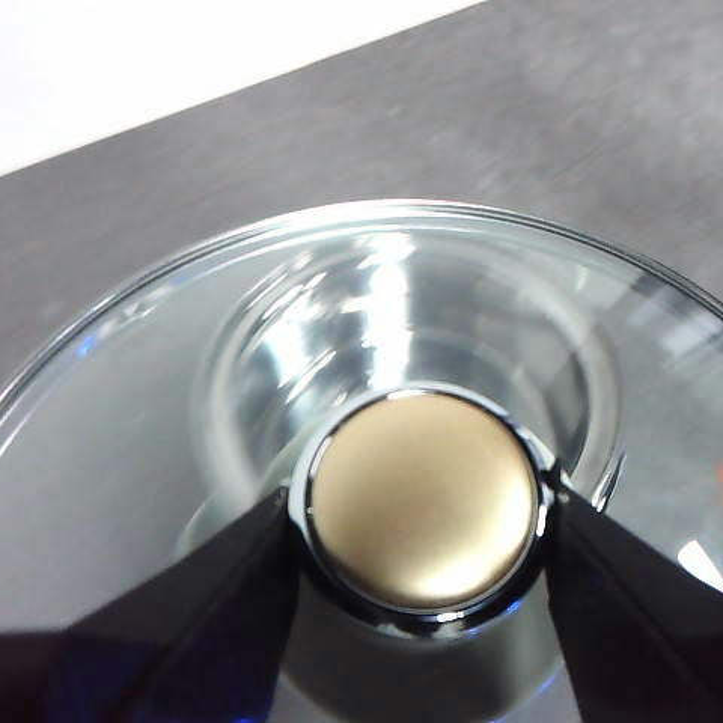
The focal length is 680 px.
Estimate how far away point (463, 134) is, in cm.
74.3
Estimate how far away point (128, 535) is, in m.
0.196
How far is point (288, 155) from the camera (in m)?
0.721
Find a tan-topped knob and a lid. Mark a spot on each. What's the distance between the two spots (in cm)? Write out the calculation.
Tan-topped knob: pixel (425, 488), depth ≈ 10.7 cm
Lid: pixel (76, 455), depth ≈ 19.4 cm
Offset in the image plane ≈ 9.8 cm
Depth offset = 19.4 - 10.7 = 8.7 cm
Distance = √(offset in the image plane² + depth offset²) = √(9.8² + 8.7²) = 13.1 cm
